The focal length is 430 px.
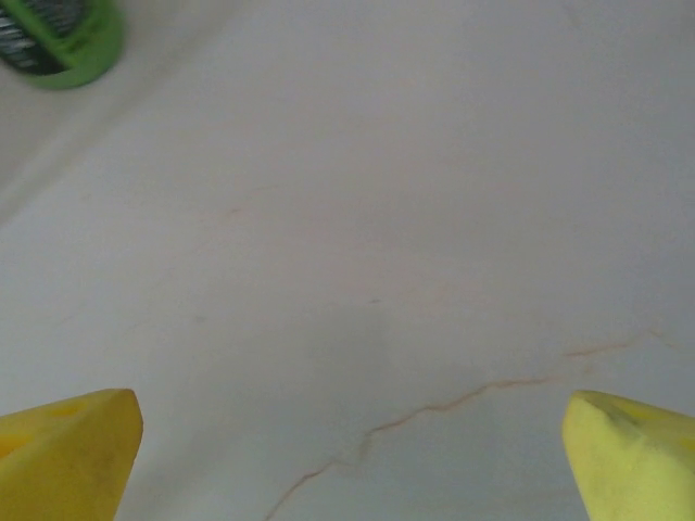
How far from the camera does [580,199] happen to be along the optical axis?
0.523 ft

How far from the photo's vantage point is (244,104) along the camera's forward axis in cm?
16.5

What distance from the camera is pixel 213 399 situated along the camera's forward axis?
0.143m

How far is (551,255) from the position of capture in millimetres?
155

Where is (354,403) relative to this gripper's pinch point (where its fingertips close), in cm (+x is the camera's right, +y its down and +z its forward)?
(0.2, 1.4, 4.9)

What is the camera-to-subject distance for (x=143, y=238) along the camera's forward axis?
0.154 m

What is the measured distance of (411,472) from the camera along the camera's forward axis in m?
0.139

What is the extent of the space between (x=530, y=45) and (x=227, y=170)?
0.132 metres

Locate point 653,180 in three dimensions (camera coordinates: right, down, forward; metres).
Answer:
(0.117, -0.030, 0.161)

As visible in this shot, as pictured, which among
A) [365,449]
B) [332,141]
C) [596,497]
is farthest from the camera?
[332,141]

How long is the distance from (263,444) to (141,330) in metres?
0.057

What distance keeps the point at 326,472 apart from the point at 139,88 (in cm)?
15.9

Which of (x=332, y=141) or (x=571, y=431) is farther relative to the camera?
(x=332, y=141)

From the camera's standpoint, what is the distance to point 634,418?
7.6 centimetres

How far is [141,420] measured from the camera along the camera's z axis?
0.317ft

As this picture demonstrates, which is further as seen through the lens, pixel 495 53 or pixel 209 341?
pixel 495 53

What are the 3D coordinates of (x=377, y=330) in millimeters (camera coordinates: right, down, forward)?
(11, 24, 148)

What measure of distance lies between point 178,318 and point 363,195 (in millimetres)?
79

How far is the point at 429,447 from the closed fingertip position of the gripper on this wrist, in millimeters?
61

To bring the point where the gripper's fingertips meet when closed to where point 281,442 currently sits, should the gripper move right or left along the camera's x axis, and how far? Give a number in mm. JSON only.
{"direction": "left", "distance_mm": 22}

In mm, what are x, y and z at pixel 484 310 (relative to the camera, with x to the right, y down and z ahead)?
(49, 18, 150)

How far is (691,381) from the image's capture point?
0.146 metres

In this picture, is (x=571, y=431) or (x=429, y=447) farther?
(x=429, y=447)

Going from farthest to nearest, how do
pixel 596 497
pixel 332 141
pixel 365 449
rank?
pixel 332 141 > pixel 365 449 > pixel 596 497

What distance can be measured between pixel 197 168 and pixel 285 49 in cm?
6.0

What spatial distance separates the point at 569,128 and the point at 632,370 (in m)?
0.092

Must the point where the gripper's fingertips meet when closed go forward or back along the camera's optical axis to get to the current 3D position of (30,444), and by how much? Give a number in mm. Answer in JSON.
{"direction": "back", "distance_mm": 26}
